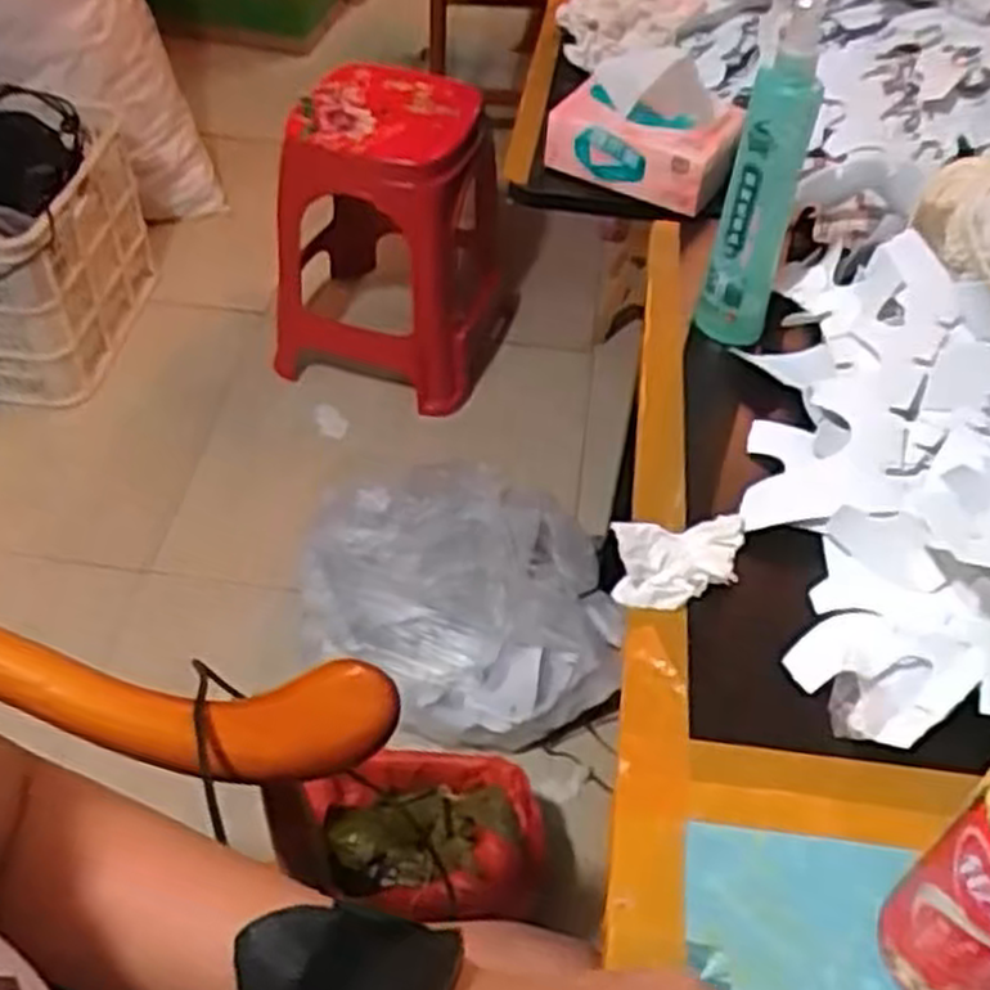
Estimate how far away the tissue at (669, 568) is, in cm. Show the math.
Edge pixels: (610, 528), (743, 528)
True size ≈ 7.2 cm
Size in pixels = 743 − 610 = 133 px
Focal length ≈ 1020 px
Distance = focal length × true size / size in pixels = 1020 × 7.2 / 133 = 55.2 cm
